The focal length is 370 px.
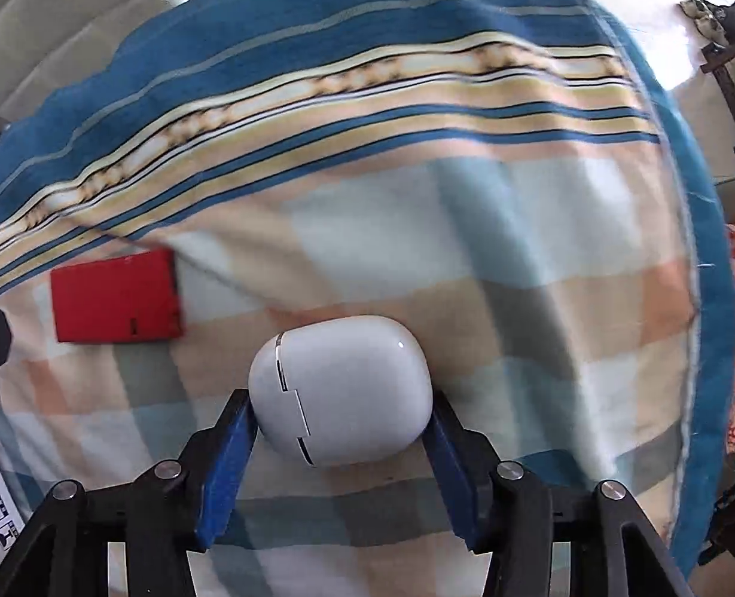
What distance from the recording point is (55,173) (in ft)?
0.363

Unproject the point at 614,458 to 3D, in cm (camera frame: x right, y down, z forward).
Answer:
(10.0, 6.2, 11.3)

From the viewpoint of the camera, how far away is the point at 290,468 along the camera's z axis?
0.412ft

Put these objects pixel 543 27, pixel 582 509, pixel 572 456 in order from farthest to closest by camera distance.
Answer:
pixel 572 456, pixel 543 27, pixel 582 509

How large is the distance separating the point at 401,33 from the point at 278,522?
18.3 cm

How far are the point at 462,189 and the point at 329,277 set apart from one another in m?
0.047

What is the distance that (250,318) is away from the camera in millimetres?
118

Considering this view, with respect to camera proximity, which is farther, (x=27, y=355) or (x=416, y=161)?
(x=27, y=355)

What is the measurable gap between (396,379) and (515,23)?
12.2cm

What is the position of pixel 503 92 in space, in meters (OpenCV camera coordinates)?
(0.042, -0.061, 0.093)

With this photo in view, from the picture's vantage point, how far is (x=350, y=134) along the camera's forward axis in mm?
99

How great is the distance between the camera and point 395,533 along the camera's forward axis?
126mm

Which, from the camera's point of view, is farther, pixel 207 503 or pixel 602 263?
pixel 602 263

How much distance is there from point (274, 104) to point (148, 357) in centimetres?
10.4

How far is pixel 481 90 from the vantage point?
9.3cm

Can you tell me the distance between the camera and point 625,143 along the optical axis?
0.093 m

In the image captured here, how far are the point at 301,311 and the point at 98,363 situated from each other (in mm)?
97

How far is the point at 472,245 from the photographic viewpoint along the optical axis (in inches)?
4.05

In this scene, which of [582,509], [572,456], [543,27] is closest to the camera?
[582,509]

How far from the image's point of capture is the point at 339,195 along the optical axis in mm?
104

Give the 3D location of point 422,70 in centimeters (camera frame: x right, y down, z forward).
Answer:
(1.8, -6.8, 9.4)

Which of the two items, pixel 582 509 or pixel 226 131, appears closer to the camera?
pixel 582 509
